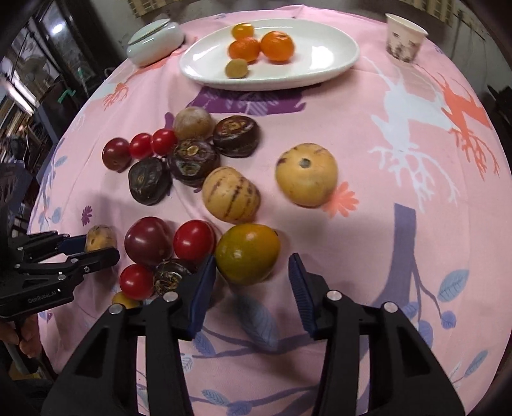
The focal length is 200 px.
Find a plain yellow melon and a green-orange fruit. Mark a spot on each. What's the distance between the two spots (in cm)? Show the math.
Plain yellow melon: at (306, 174), depth ≈ 12.5 cm
Green-orange fruit: at (246, 253), depth ≈ 11.0 cm
Offset across the image ≈ 6.1 cm
Depth offset = 12.5 - 11.0 = 1.5 cm
Total distance = √(offset across the image² + depth offset²) = √(6.1² + 1.5²) = 6.3 cm
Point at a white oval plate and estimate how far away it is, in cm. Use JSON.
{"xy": [320, 48], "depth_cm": 21.2}
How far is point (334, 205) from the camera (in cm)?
14.1
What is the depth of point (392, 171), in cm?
14.0
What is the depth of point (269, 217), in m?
0.15
